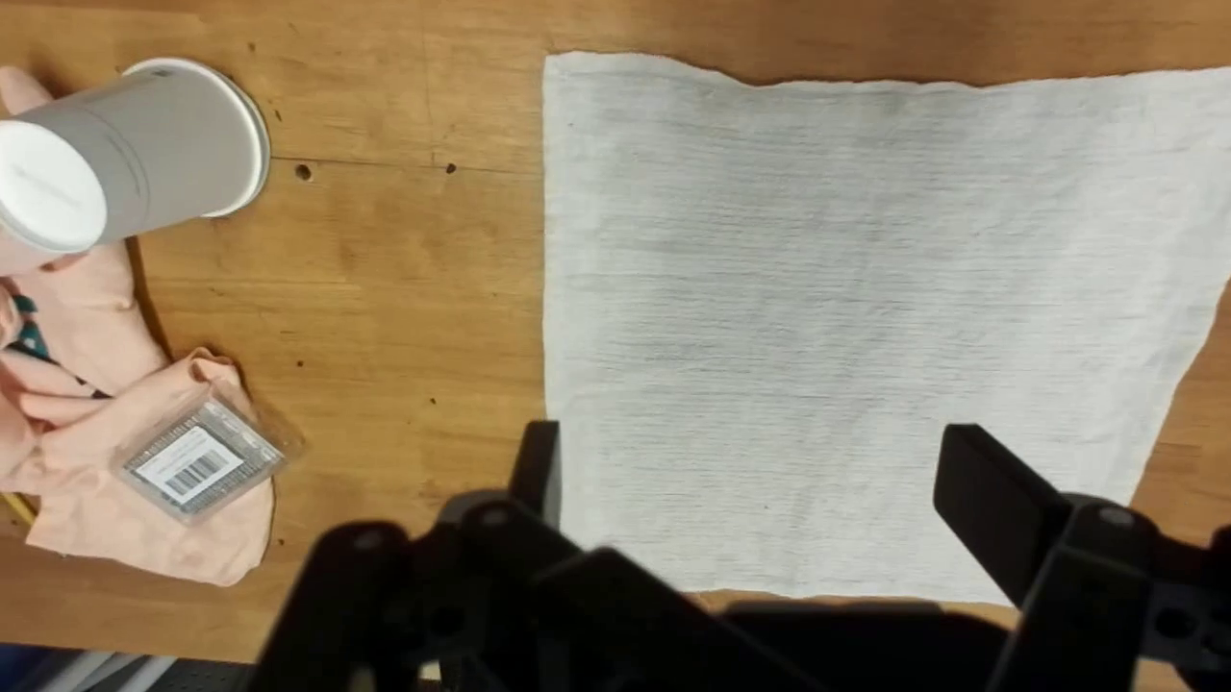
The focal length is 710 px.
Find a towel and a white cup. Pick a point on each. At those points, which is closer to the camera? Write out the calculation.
Towel: at (866, 262), depth: about 42.2 cm
White cup: at (135, 157), depth: about 32.6 cm
Depths: 32.6 < 42.2
Closer: white cup
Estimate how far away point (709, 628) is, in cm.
8.3
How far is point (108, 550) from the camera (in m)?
0.544
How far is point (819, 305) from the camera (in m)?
0.437
